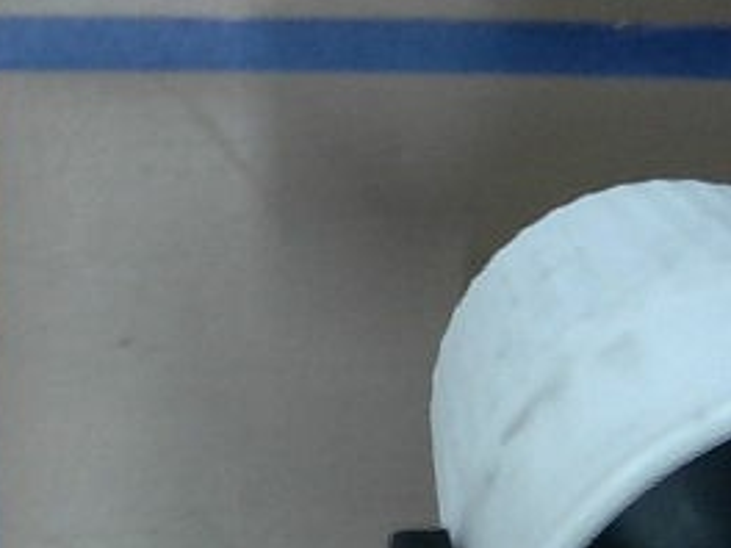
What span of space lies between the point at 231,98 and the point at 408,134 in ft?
0.111

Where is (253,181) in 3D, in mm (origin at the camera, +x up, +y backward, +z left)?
(18, -242, 21)

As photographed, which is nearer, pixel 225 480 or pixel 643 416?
pixel 643 416

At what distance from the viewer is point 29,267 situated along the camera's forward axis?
24.6 cm

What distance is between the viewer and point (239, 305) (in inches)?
9.80

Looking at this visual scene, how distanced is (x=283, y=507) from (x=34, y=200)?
79 mm

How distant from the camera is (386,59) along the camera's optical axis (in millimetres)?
237

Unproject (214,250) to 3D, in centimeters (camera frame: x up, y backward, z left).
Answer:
(0.5, -24.6, 2.9)

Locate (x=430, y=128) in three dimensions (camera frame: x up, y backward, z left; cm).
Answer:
(2.7, -24.1, -1.2)

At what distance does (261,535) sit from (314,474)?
0.017m

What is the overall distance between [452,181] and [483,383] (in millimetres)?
74

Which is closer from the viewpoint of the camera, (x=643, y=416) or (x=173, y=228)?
(x=643, y=416)

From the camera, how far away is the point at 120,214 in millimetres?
243

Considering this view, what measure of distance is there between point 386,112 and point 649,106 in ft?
0.162

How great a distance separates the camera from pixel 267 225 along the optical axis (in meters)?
0.245

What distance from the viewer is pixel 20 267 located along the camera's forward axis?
0.806 feet

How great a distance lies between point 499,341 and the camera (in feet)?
0.594

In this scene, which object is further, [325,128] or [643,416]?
[325,128]

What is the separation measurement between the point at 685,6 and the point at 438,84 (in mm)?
47

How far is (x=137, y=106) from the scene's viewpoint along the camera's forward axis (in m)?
0.238

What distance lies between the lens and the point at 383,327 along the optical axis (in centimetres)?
25.1
